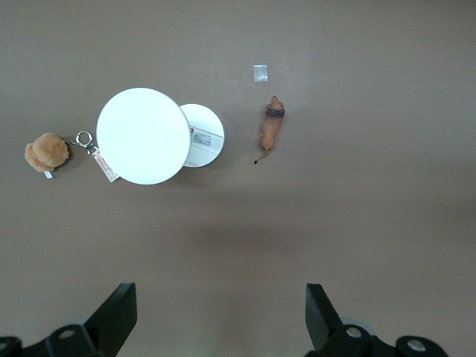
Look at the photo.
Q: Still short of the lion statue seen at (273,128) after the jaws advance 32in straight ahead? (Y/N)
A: N
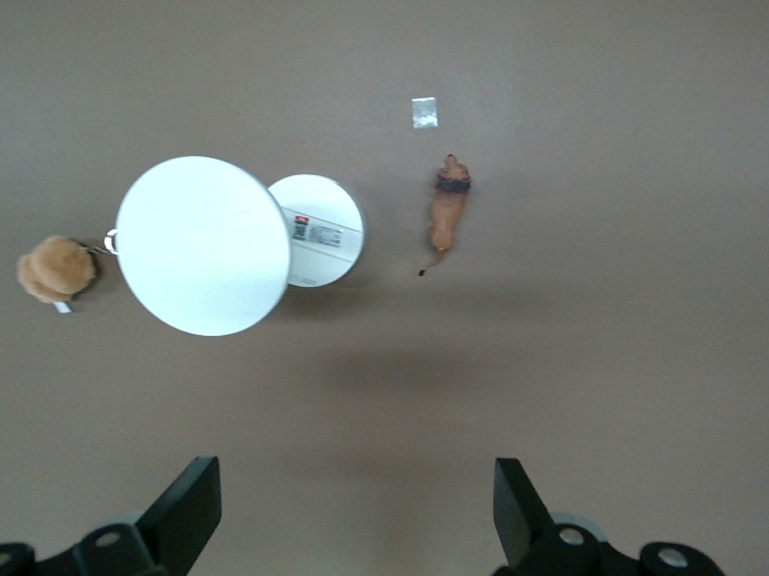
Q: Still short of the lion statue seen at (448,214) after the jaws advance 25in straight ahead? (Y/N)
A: N
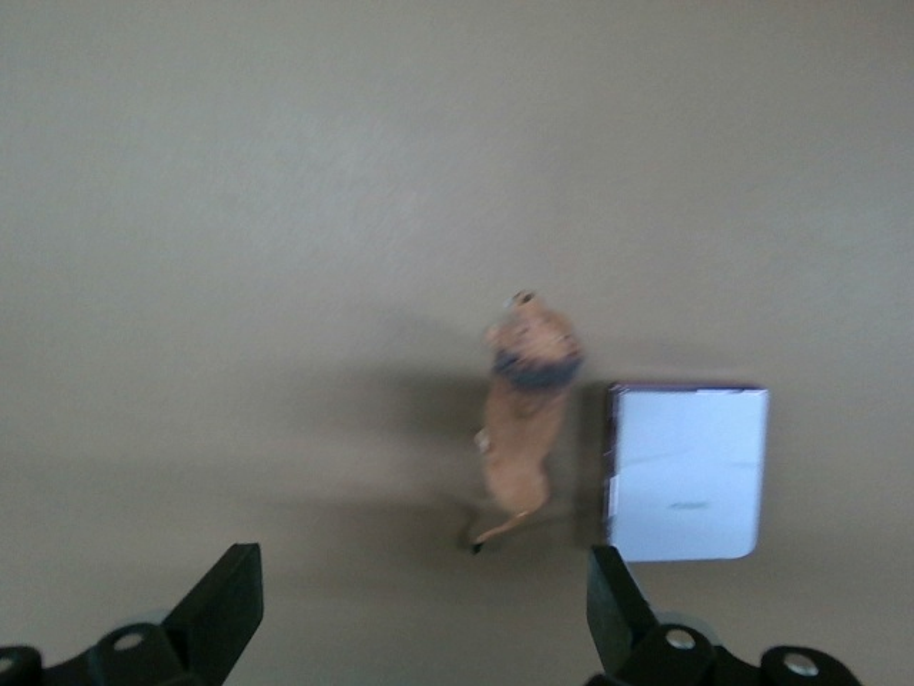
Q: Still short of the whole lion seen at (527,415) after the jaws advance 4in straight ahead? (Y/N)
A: N
